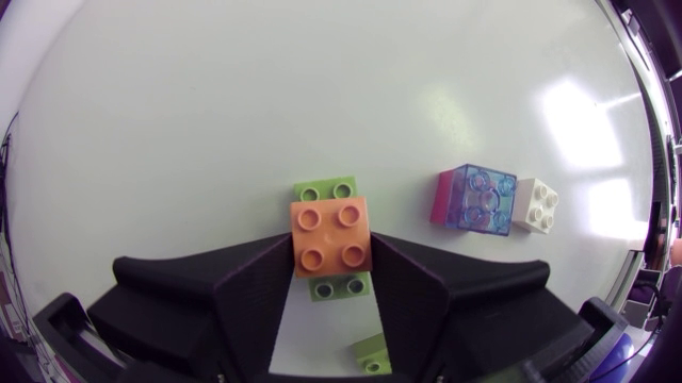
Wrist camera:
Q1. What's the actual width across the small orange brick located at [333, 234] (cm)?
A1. 3.2cm or so.

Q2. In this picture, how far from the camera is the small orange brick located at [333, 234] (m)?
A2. It's roughly 0.098m from the lens.

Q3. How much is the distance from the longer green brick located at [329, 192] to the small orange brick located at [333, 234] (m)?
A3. Around 0.025m.

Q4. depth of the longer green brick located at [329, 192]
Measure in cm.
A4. Somewhere near 11.7cm.

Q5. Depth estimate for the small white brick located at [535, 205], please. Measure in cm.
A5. Looks like 11.6cm.

